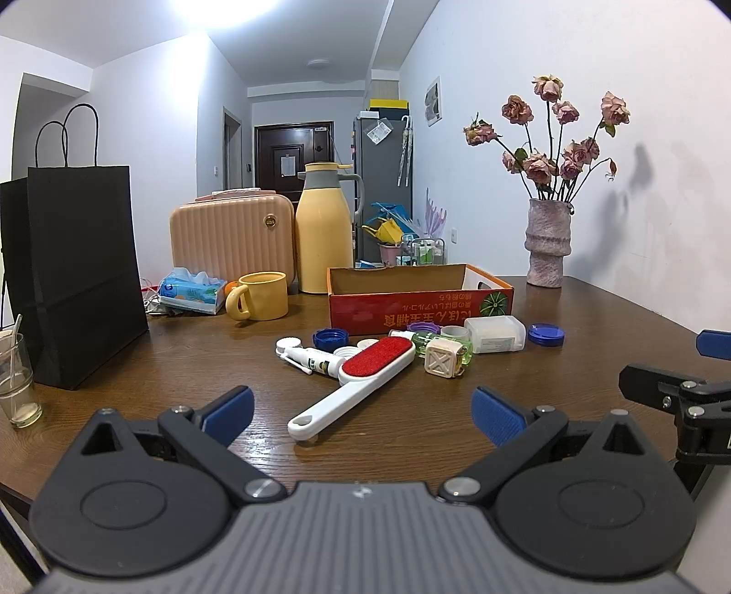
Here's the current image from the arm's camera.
I'm wondering how far the point at (469,220) is from the yellow ceramic mug at (259,295). (Unit: cm) Just the number. 163.3
Between the blue screw cap at (330,339) and the yellow ceramic mug at (259,295), what's closest to the camera? blue screw cap
Which lies at a shorter distance from the camera: the point at (400,364) or the dark wood-grain table at (571,320)? point at (400,364)
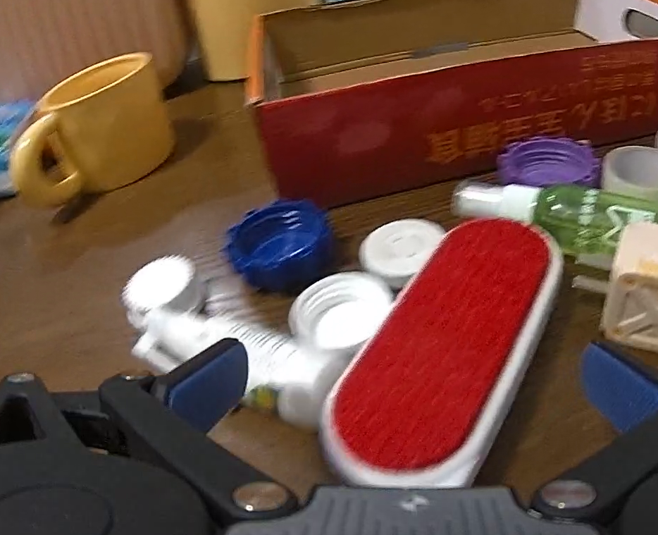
I'm wondering how far the purple cap at (550,158) is from the red lint brush at (447,345). (Unit: cm) Just the number. 15.1
Between the red lint brush at (447,345) and the purple cap at (550,158), what's closest to the camera? red lint brush
Which lies at a shorter distance from the camera: the brown tabletop at (33,307) or the white cap at (338,309)? white cap
